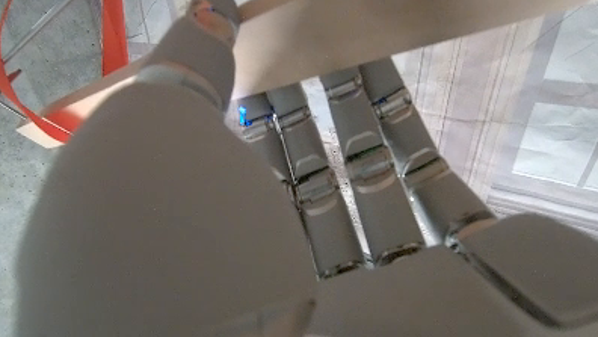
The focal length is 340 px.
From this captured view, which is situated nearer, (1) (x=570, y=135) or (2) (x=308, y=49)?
(2) (x=308, y=49)

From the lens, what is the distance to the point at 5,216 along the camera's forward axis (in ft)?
2.714

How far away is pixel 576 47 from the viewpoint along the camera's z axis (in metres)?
0.472

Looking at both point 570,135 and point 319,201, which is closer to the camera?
point 319,201

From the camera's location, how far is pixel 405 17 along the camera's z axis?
105 mm

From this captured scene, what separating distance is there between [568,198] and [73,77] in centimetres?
115.2

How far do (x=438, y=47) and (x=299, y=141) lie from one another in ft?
1.614

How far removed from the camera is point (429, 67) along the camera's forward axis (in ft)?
1.846

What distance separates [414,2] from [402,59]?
0.512 meters

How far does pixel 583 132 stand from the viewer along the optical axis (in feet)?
1.641

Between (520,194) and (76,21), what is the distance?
1.104 metres

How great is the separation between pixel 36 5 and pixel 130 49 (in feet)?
0.740

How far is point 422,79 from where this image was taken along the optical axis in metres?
0.574

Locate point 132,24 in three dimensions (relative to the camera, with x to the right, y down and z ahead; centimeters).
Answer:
(-42.1, -32.8, 84.7)

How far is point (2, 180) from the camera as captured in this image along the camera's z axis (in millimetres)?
809

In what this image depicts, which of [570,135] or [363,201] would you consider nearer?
[363,201]

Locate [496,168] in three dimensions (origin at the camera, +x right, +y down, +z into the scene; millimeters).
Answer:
(323, 2, 575)

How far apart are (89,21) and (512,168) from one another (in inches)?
42.38

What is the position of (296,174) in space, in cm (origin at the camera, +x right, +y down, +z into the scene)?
(-0.1, 0.2, 12.7)

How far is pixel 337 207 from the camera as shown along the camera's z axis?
0.119m

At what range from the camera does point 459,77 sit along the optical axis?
1.794 feet
